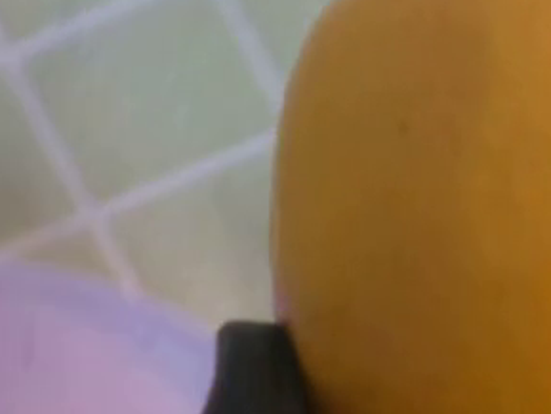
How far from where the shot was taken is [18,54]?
238mm

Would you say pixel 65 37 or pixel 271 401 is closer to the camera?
pixel 271 401

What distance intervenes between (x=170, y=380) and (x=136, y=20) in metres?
0.08

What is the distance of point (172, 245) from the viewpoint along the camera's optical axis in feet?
0.80

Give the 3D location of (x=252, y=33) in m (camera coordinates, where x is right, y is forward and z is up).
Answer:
(-0.005, 0.238, 0.036)

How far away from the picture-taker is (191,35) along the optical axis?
9.38 inches

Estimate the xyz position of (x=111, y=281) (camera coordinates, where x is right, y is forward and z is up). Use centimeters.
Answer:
(-3.5, 24.3, -1.6)

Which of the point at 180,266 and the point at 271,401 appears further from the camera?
the point at 180,266

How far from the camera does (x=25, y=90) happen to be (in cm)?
23.9

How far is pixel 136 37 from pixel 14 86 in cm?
2.8

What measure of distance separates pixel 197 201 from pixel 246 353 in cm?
13.9

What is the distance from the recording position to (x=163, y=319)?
0.23 metres

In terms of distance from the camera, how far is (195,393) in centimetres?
24.3

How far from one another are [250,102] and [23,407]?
81 millimetres

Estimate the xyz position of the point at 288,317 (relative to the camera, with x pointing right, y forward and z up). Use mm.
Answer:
(1, 112, -11)

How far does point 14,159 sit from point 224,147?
4.5cm

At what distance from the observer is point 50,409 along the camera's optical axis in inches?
9.61

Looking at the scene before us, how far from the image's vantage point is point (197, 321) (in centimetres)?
24.5

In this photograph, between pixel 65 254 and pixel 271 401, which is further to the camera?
pixel 65 254

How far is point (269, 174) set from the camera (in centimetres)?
24.1

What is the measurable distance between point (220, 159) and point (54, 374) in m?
0.06
